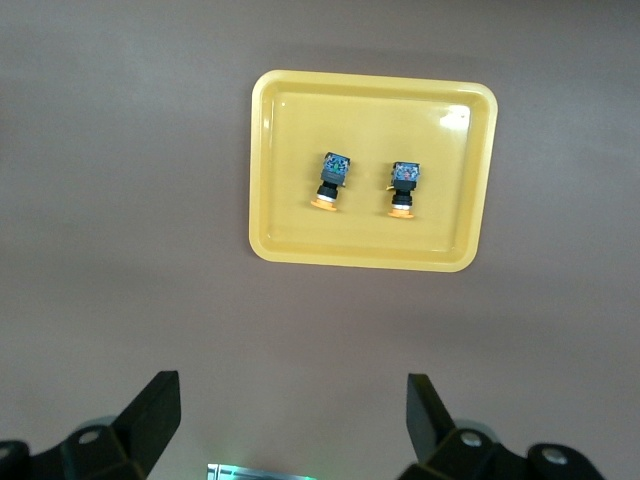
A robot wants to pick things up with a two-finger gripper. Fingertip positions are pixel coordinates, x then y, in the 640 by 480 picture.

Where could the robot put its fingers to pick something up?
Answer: [[313, 175], [348, 187]]

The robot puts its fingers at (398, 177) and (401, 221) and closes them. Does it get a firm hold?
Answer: No

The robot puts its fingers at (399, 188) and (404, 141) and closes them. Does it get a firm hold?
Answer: No

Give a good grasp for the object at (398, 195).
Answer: [[382, 186], [419, 191]]

